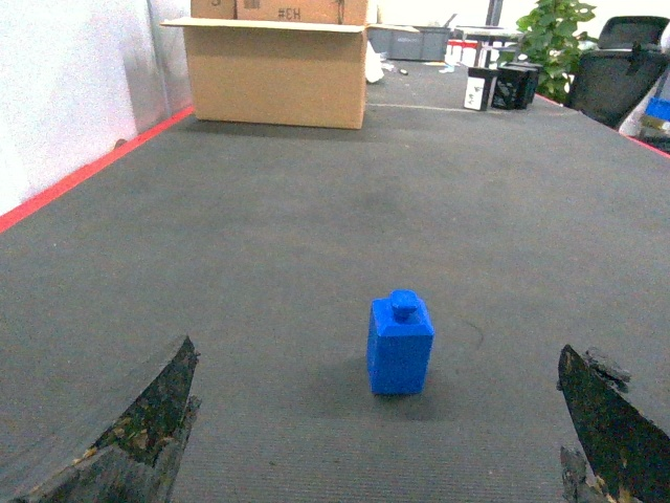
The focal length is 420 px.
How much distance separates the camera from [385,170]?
0.868m

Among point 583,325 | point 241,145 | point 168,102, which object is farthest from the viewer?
point 168,102

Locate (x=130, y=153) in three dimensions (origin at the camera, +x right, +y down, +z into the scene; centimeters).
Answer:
(-45.5, -23.1, 89.5)

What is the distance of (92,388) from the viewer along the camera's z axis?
359 mm

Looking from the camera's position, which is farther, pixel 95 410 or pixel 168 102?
pixel 168 102

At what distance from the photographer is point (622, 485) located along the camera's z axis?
8.1cm

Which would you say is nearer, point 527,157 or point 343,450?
point 343,450

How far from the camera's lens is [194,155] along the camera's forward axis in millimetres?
900

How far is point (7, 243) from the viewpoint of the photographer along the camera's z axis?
0.561 metres

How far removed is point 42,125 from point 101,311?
46.9 centimetres

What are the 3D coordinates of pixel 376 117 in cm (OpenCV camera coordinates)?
(9.3, -43.0, 125.8)

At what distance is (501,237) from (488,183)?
0.233 meters

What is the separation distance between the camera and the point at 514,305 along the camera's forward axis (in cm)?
48.1

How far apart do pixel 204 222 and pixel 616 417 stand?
0.619 metres

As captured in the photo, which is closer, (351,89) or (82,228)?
(82,228)

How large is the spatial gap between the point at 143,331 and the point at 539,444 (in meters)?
0.371

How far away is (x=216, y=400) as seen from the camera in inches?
13.88

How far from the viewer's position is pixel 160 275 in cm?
50.8

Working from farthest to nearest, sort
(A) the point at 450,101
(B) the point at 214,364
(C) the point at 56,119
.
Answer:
(A) the point at 450,101 > (C) the point at 56,119 > (B) the point at 214,364

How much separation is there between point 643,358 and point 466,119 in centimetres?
103.5

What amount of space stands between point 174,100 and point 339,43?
53.2 centimetres

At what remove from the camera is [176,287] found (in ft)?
1.599

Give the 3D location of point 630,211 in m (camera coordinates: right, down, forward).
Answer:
(0.504, -0.090, 0.743)
